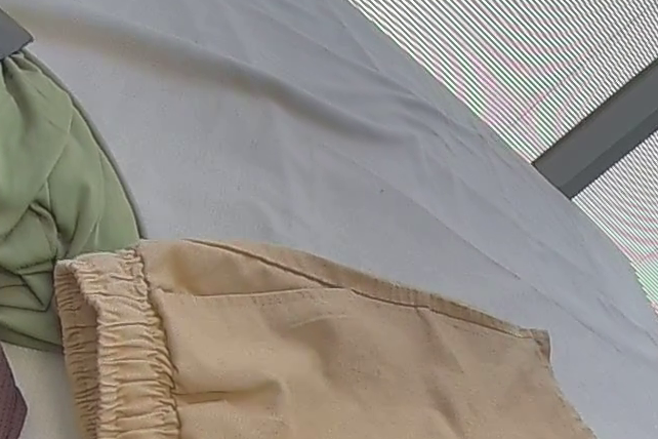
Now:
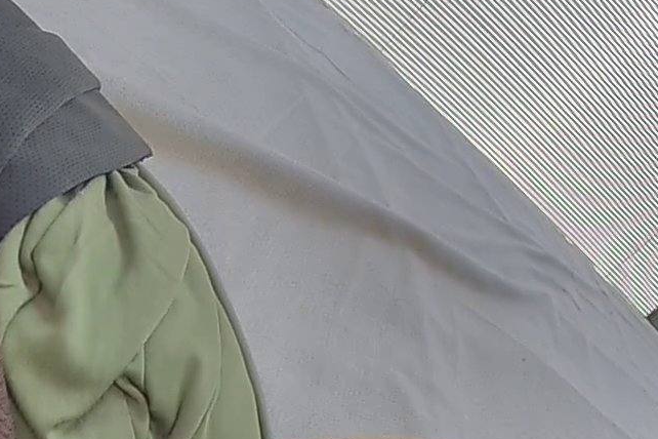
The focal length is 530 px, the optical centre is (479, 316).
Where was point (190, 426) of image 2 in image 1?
[85, 231]
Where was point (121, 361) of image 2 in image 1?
[32, 191]
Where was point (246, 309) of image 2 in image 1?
[124, 156]
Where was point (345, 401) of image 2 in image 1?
[212, 222]
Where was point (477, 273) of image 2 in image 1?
[339, 118]
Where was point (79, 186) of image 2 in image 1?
out of view
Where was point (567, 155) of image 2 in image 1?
[445, 4]
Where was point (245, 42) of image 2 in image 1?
out of view
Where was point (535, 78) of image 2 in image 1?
out of view
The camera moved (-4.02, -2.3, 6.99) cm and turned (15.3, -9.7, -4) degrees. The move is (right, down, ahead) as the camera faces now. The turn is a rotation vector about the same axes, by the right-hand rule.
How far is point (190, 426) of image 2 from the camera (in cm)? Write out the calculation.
In image 1: (85, 231)
Lens distortion: too large to triangulate
Depth by eye ≈ 14.4 cm
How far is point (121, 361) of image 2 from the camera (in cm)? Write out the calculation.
In image 1: (32, 191)
Lens distortion: too large to triangulate
Depth by eye ≈ 13.3 cm
